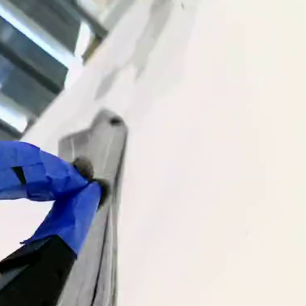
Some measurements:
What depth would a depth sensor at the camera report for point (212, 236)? 21.8 cm
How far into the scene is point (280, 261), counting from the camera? 18.4 cm
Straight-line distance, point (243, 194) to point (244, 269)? 4.4 cm
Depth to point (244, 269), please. 19.4 cm
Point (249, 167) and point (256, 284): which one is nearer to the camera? Point (256, 284)
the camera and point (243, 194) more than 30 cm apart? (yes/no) No
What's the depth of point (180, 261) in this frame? 22.4 cm
